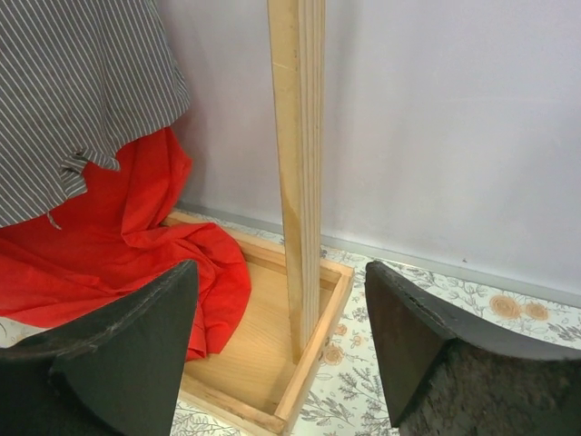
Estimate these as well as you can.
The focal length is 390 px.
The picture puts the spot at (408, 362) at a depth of 9.7 cm.
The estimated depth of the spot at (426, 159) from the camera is 52.4 cm.
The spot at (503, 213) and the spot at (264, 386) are 38.9 cm apart.
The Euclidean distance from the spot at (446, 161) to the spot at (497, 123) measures 7.4 cm.
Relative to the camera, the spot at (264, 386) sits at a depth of 47.7 cm.
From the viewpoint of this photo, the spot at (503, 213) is 53.7 cm away.
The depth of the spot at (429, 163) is 52.7 cm.
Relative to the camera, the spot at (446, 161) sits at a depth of 51.7 cm.
